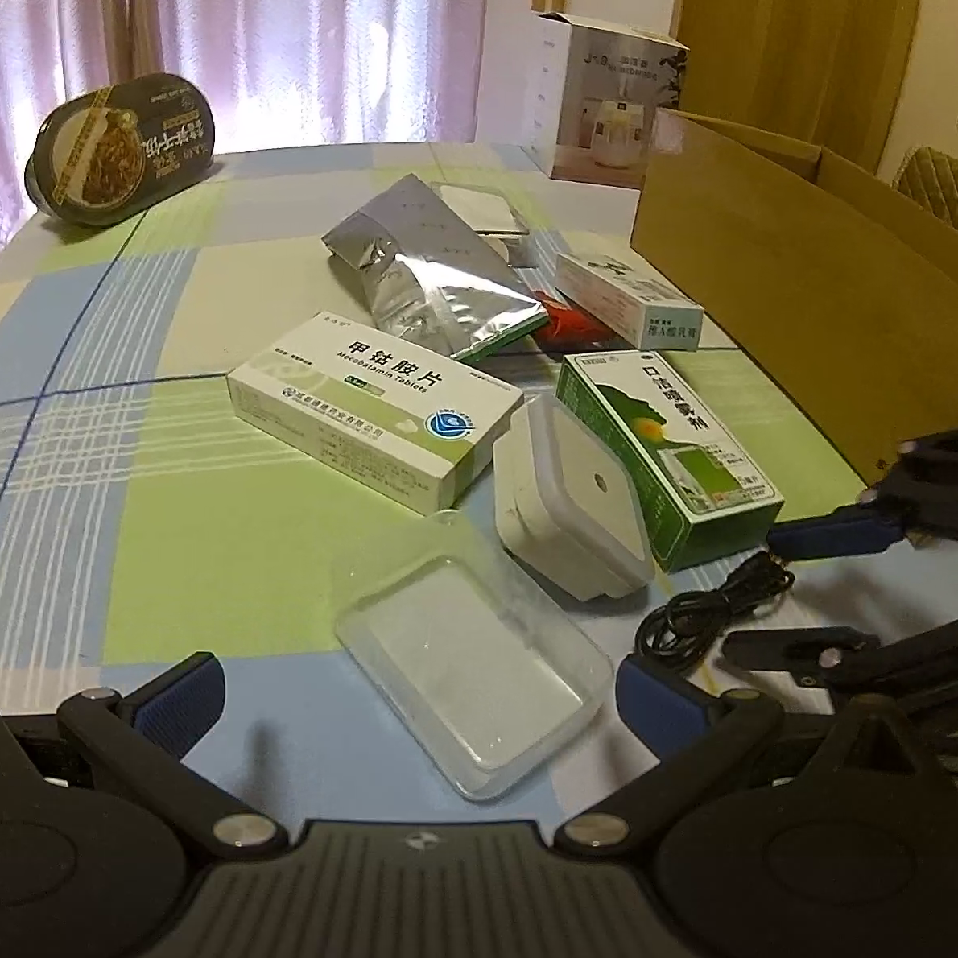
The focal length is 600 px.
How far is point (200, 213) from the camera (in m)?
0.46
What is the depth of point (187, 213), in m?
0.46
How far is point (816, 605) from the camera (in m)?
0.23
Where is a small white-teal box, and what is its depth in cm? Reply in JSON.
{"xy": [627, 301], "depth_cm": 29.4}
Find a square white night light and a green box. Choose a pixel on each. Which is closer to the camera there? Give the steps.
Square white night light: at (570, 505), depth ~ 18.6 cm
Green box: at (675, 452), depth ~ 23.8 cm
Compare the depths: 18.6 < 23.8
Answer: square white night light
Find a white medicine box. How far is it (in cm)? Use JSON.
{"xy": [368, 410], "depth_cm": 25.4}
